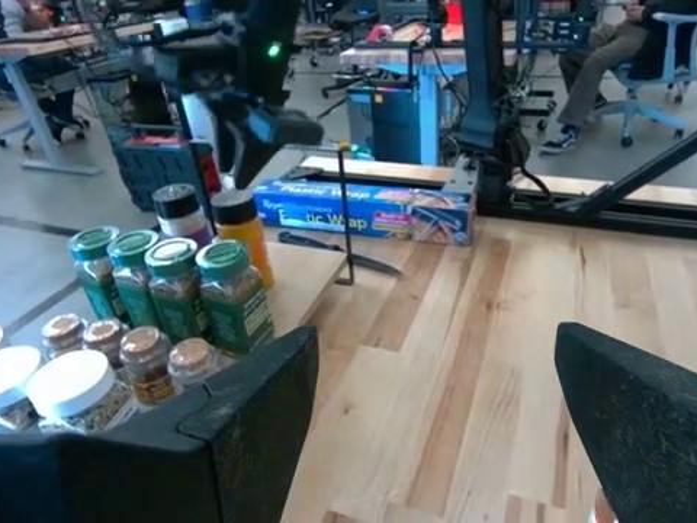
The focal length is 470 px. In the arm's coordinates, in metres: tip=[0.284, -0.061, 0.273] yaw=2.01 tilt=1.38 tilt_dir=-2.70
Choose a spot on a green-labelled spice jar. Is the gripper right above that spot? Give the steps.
Green-labelled spice jar: at (132, 244)
Spot straight below the gripper: below the image
Error right in the image ≈ -0.244 m
Error up in the image ≈ 0.285 m
Image right, in the arm's axes = (cos(yaw), sin(yaw)) = (cos(2.01), sin(2.01)) = (-0.425, 0.905)
Image up, in the arm's axes = (-sin(yaw), cos(yaw)) = (-0.905, -0.425)
Move = error right · image right + error up · image up = -0.244 · (-0.425, 0.905) + 0.285 · (-0.905, -0.425) = (-0.154, -0.342) m
New position = tip + move = (0.284, -0.061) + (-0.154, -0.342) = (0.130, -0.403) m
Distance to move = √((-0.154)² + (-0.342)²) = 0.375 m
Lined up (within 0.02 m)? 0.375 ≥ 0.02, so no
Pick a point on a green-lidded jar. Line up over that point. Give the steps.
Green-lidded jar: at (233, 291)
Spot straight below the gripper: below the image
Error right in the image ≈ -0.147 m
Error up in the image ≈ 0.245 m
Image right, in the arm's axes = (cos(yaw), sin(yaw)) = (cos(2.01), sin(2.01)) = (-0.425, 0.905)
Image up, in the arm's axes = (-sin(yaw), cos(yaw)) = (-0.905, -0.425)
Move = error right · image right + error up · image up = -0.147 · (-0.425, 0.905) + 0.245 · (-0.905, -0.425) = (-0.159, -0.237) m
New position = tip + move = (0.284, -0.061) + (-0.159, -0.237) = (0.125, -0.298) m
Distance to move = √((-0.159)² + (-0.237)²) = 0.285 m
Lined up before moving (within 0.02 m)? 0.285 ≥ 0.02, so no
